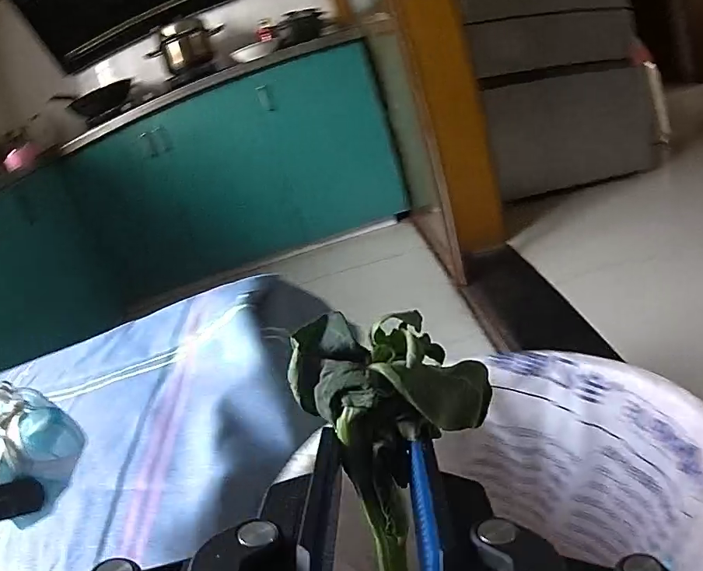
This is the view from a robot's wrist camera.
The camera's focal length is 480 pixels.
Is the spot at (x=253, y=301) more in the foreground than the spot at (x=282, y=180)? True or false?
True
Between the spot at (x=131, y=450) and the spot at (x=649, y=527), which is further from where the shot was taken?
The spot at (x=131, y=450)
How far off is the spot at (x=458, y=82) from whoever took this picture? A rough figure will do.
1235mm
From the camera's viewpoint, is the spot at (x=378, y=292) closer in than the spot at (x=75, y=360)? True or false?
False
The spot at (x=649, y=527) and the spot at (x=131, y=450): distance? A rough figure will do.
381mm
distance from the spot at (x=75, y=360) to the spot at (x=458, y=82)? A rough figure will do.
1162mm
